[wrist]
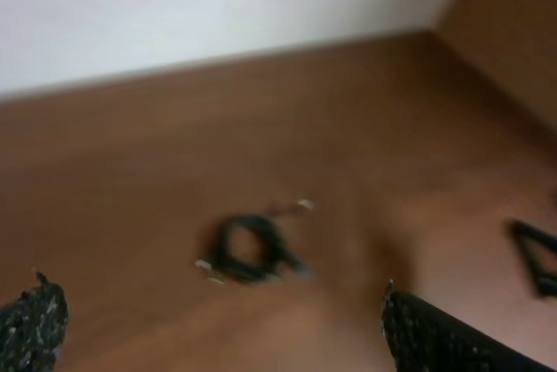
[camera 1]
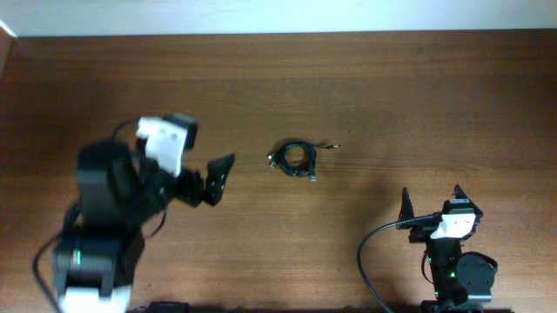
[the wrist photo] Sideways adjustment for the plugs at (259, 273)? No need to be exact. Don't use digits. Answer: right three centimetres
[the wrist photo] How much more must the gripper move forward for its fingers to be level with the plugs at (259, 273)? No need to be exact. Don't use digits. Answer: twenty-eight centimetres
